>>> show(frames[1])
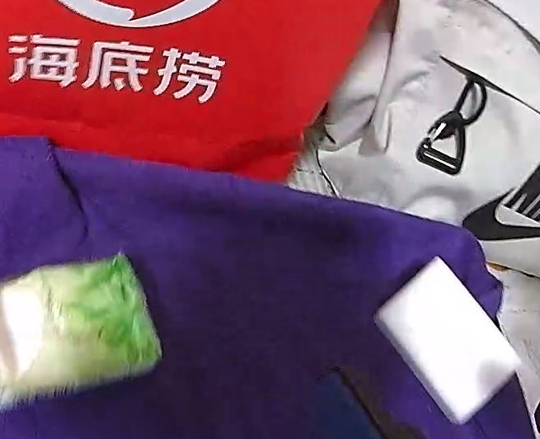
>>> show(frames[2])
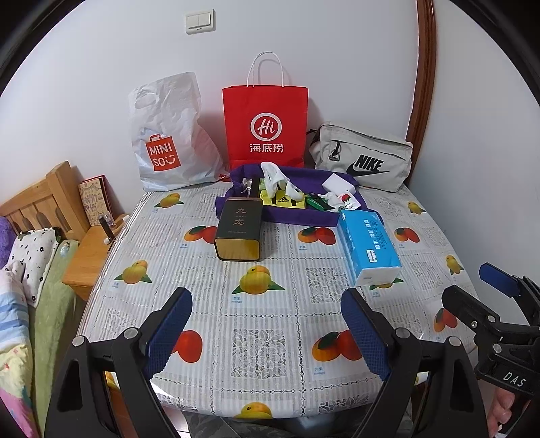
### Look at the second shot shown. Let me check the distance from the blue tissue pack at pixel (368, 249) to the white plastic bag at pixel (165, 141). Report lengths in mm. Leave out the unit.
508

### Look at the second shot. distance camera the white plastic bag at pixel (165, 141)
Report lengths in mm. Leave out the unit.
431

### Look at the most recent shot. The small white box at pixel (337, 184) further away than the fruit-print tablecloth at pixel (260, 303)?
Yes.

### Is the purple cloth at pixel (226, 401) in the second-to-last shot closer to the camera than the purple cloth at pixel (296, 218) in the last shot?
Yes.

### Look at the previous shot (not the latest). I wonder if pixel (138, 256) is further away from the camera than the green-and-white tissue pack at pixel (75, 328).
Yes.

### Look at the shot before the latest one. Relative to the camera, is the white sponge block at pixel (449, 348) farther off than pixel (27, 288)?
Yes.

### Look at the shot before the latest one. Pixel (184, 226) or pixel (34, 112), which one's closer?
pixel (34, 112)

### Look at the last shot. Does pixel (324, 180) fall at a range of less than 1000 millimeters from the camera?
Yes.

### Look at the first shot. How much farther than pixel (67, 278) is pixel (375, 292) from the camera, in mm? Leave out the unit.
104

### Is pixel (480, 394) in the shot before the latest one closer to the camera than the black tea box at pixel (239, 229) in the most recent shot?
Yes.

